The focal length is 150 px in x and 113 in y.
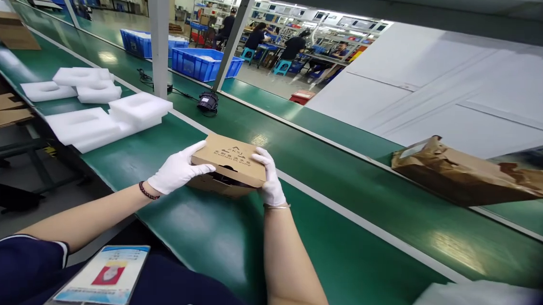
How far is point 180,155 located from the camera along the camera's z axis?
0.241 metres

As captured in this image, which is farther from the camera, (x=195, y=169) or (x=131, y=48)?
(x=131, y=48)

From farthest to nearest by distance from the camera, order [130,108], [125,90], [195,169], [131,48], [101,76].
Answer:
[131,48]
[125,90]
[101,76]
[130,108]
[195,169]

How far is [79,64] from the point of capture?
486mm

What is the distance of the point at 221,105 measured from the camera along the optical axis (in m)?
0.804

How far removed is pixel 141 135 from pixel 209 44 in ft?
18.824

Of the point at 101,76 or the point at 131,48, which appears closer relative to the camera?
the point at 101,76

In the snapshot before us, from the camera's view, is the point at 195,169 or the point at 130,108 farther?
the point at 130,108

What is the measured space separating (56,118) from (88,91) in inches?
9.87

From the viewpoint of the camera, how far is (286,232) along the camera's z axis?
1.167ft

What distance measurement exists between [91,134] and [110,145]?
7.7 cm

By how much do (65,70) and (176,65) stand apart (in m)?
0.695

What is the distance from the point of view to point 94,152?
0.284 meters

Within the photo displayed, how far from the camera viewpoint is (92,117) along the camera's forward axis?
0.266 m

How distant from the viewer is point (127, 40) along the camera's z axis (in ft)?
2.356

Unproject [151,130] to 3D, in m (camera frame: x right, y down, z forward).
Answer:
(-0.426, -0.107, 0.434)

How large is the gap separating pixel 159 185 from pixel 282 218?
26.9 cm

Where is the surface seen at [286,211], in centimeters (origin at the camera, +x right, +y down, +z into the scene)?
(2.5, 16.5, 37.8)

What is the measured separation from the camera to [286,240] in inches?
13.81

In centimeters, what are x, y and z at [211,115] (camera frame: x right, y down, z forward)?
(-27.6, -24.2, 68.0)

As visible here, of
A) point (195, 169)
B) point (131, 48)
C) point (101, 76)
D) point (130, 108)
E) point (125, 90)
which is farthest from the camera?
point (131, 48)

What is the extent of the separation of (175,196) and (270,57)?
5.249 metres

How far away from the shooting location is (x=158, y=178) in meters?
0.211
